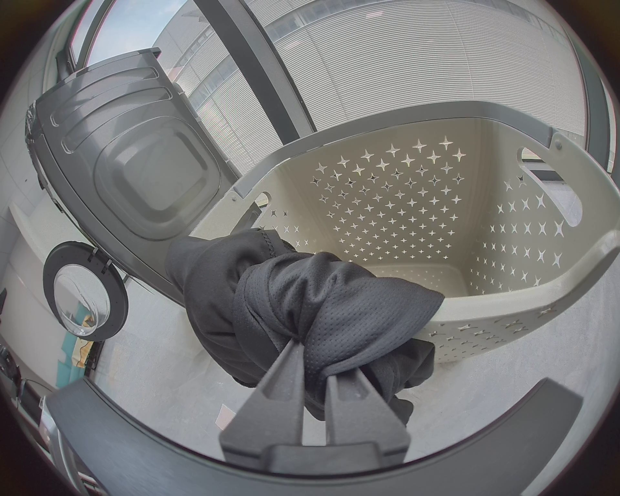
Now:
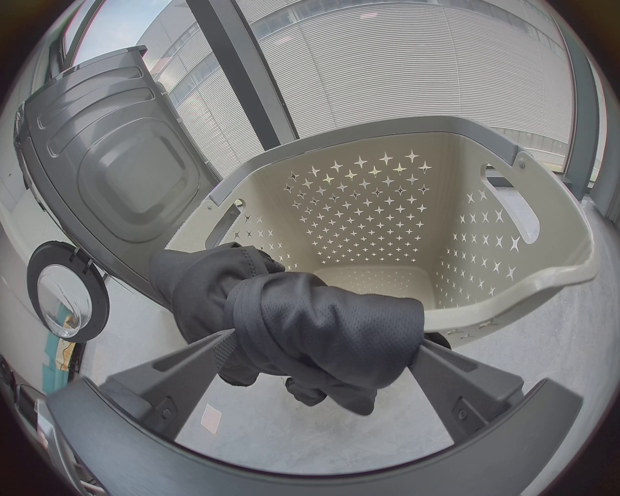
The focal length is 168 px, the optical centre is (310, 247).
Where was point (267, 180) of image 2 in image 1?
[293, 173]
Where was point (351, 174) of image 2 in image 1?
[382, 164]
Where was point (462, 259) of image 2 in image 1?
[501, 252]
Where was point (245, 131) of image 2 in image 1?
[264, 131]
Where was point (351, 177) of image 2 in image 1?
[382, 167]
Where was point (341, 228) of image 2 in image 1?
[371, 223]
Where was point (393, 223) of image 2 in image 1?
[426, 216]
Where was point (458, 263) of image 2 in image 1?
[497, 257]
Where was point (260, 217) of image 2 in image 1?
[286, 211]
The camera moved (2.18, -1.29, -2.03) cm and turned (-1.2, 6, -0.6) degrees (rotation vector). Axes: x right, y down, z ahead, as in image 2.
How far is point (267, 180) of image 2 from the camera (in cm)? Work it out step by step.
Same point in image 1: (293, 173)
Lens distortion: small
Corrected for the turn = (293, 173) rotated by (1.2, -6, 0.6) degrees = (276, 167)
Disparity in y = 167 - 180 = -13 px
Pixels from centre = 167 - 247 = -80 px
Depth = (focal length · move down - pixels from centre · move ahead) / disparity = (168 · (-1.29) - (-80) · (-2.03)) / (-13) = (-216.72 - 162.4) / (-13) = -379.12 / (-13) = 29.2 cm
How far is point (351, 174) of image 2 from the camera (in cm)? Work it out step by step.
Same point in image 1: (382, 164)
Lens distortion: too large to triangulate
Depth by eye ≈ 26.6 cm
